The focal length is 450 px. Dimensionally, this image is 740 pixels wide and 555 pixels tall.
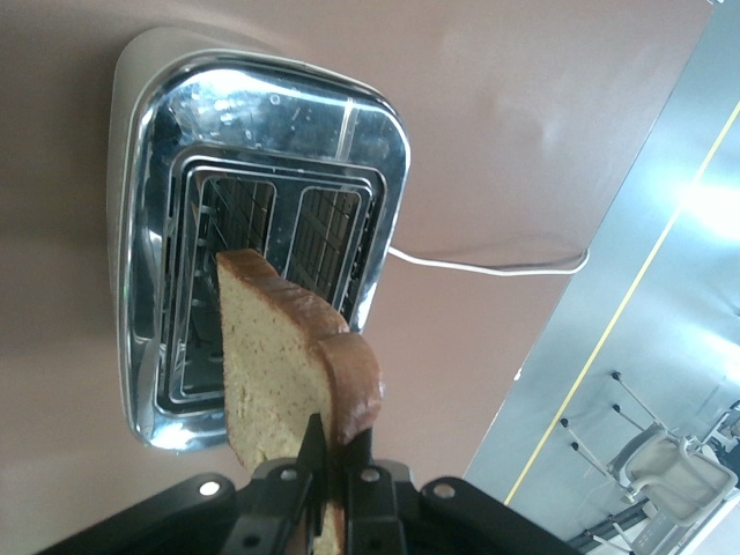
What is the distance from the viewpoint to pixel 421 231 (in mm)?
547

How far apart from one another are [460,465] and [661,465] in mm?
2685

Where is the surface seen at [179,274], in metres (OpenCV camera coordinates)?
(-0.101, -0.002, 0.233)

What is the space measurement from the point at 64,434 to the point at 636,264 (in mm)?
2766

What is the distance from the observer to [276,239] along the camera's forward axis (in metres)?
0.252

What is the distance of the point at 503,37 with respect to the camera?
0.468 meters

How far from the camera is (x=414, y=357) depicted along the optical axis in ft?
2.170

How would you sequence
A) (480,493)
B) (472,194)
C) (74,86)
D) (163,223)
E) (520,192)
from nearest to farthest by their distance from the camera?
(480,493) < (163,223) < (74,86) < (472,194) < (520,192)

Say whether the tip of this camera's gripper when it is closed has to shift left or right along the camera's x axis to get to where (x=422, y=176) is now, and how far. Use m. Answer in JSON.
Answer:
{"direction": "right", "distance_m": 0.067}

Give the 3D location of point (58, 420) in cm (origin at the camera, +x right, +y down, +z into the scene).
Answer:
(-30.9, 13.8, 43.5)

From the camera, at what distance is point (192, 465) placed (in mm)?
552

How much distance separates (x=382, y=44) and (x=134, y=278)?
31.2cm

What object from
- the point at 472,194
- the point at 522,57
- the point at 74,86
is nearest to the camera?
the point at 74,86

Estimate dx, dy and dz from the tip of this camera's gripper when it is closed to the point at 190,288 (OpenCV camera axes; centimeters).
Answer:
(-8.7, -5.5, 7.6)

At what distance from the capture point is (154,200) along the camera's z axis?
210 millimetres

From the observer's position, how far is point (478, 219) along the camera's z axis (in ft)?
1.918

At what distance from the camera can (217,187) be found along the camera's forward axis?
0.250 m

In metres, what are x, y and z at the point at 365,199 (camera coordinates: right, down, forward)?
(-0.004, -0.047, 0.265)

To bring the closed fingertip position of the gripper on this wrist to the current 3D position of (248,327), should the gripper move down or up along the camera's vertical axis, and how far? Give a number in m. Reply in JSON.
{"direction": "up", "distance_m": 0.038}

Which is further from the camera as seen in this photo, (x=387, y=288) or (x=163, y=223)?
(x=387, y=288)

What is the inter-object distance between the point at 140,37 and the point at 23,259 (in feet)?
0.650

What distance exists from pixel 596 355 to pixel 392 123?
3006 millimetres

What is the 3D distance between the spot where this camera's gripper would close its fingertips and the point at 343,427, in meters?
0.030

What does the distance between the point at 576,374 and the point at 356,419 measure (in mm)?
3042

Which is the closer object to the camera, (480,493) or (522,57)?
(480,493)

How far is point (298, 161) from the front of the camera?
231 mm

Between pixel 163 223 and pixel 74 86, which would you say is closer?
pixel 163 223
